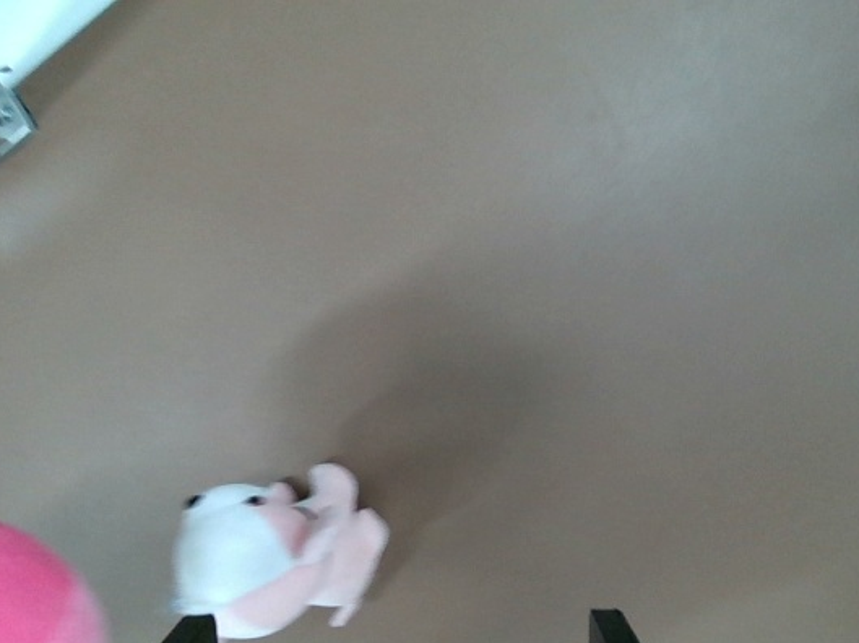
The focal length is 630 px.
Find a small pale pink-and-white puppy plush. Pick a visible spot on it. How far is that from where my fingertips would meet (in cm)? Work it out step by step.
Where the fingertips would meet: at (404, 621), depth: about 16.4 cm
Small pale pink-and-white puppy plush: at (276, 561), depth: about 39.0 cm
Ahead = object depth - fingertip depth = 39.0 - 16.4 = 22.6 cm
Right of the fingertips: about -9.4 cm
Down from the fingertips: about 4.5 cm
Total distance = sqrt(ahead^2 + right^2 + down^2) = sqrt(22.6^2 + (-9.4)^2 + 4.5^2) = 24.9 cm
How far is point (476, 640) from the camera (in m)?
0.59
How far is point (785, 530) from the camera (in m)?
0.53
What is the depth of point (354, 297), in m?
0.53
